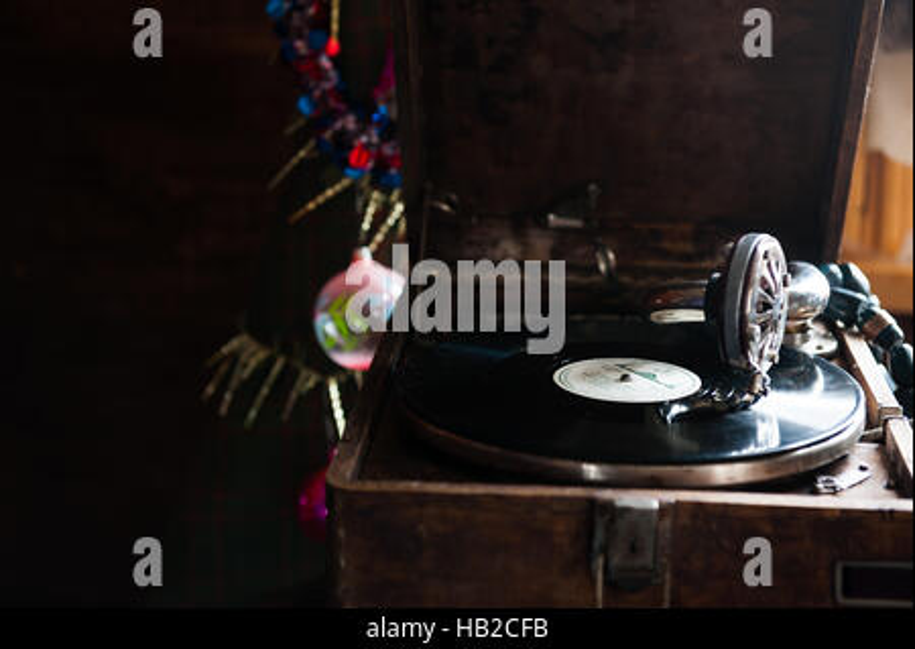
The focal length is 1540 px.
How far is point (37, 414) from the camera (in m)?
1.244
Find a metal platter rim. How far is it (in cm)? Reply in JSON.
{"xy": [645, 473], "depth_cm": 73.1}
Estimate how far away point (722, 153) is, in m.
1.004
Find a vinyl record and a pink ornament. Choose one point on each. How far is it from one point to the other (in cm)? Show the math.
Vinyl record: at (625, 409), depth ≈ 81.1 cm
Pink ornament: at (356, 310), depth ≈ 109.2 cm
Offset across the image ≈ 16.9 cm
Depth offset = 109.2 − 81.1 = 28.1 cm
Straight-line distance = √(offset across the image² + depth offset²) = √(16.9² + 28.1²) = 32.8 cm
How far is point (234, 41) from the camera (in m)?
1.189
